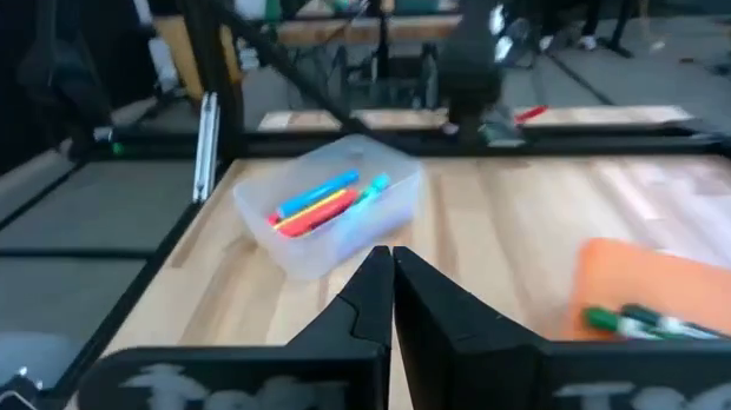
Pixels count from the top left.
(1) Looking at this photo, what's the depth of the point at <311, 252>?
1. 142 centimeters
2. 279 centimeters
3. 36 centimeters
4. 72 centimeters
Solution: 3
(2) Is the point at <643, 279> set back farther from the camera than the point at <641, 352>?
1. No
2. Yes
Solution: 2
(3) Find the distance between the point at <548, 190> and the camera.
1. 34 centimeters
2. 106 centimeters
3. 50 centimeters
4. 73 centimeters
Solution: 3
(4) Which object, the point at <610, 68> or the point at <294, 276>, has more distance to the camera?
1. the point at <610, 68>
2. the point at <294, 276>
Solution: 1
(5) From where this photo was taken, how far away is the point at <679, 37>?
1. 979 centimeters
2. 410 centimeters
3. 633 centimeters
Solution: 2
